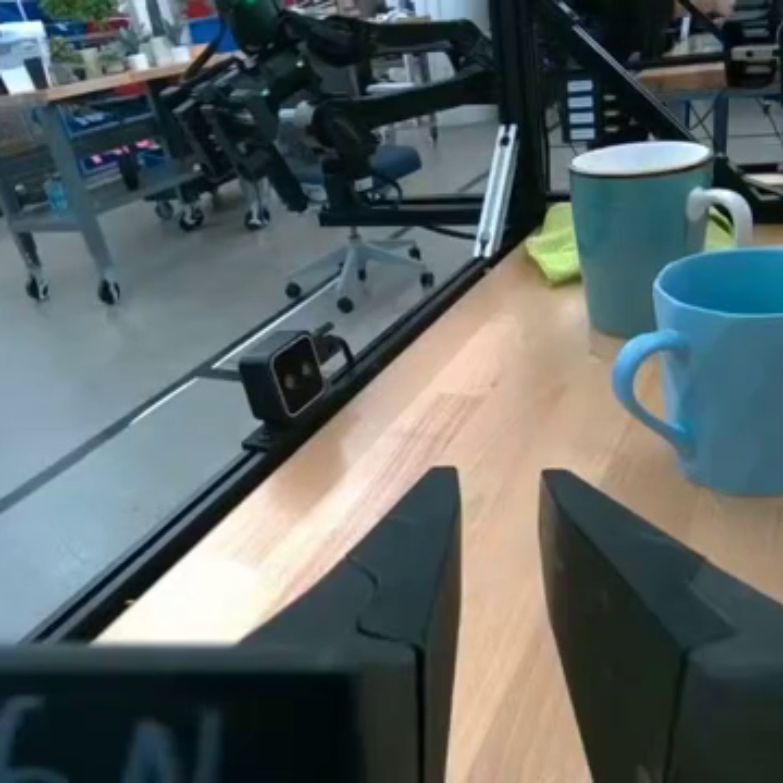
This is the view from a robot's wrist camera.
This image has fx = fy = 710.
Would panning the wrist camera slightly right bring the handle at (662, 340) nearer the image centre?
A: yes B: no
A

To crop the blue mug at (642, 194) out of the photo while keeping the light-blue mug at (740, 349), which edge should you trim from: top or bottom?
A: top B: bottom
A

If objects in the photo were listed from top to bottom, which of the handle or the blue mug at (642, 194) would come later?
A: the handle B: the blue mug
A

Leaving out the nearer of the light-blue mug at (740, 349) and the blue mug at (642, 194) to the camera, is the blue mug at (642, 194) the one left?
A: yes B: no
A

